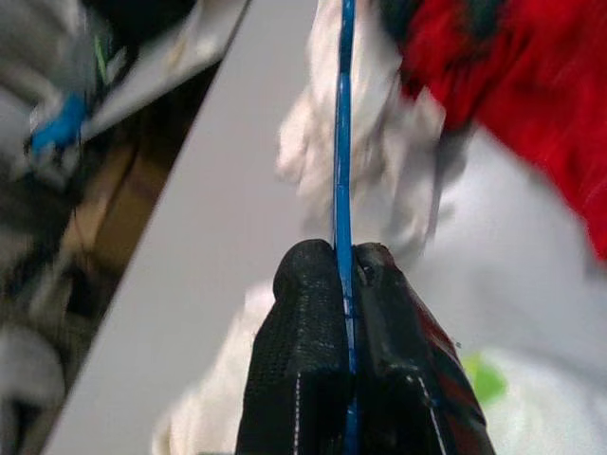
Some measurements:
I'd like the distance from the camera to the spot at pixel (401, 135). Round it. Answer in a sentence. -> Its depth is about 33 cm.
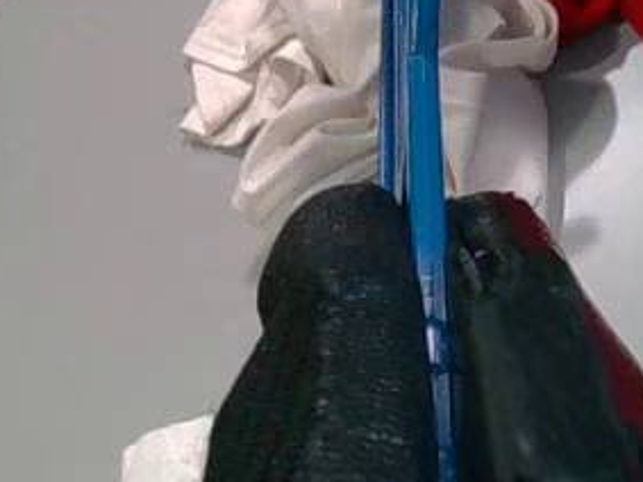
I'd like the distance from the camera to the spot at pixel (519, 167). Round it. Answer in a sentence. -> Its depth is about 34 cm.
